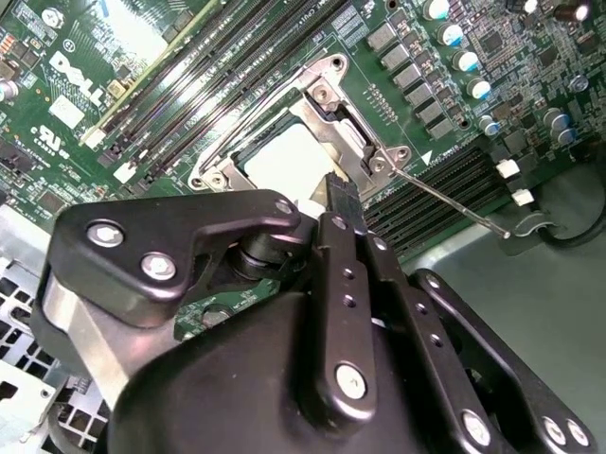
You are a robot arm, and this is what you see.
hey which is further back, the green board at pixel column 417, row 37 or the spot at pixel column 50, row 130
Options: the spot at pixel column 50, row 130 | the green board at pixel column 417, row 37
-> the spot at pixel column 50, row 130
The cpu cover at pixel column 341, row 128 — depth?
Options: 4 inches | 7 inches
-> 7 inches
What's the difference between how far the spot at pixel column 378, row 202 is and how far the spot at pixel column 204, row 242 is from the camera?
Options: 2 inches | 7 inches | 5 inches | 3 inches
-> 5 inches
Compare the depth of the spot at pixel column 23, row 360 and the spot at pixel column 250, row 361; which is closer to the camera?
Options: the spot at pixel column 250, row 361 | the spot at pixel column 23, row 360
-> the spot at pixel column 250, row 361
Is it the spot at pixel column 314, row 321 or the spot at pixel column 555, row 209 that's farther from the camera?
Options: the spot at pixel column 555, row 209 | the spot at pixel column 314, row 321
-> the spot at pixel column 555, row 209
What's the straight distance from the cpu cover at pixel column 341, row 128 over to the spot at pixel column 555, row 209?
Options: 5 inches | 7 inches
-> 5 inches
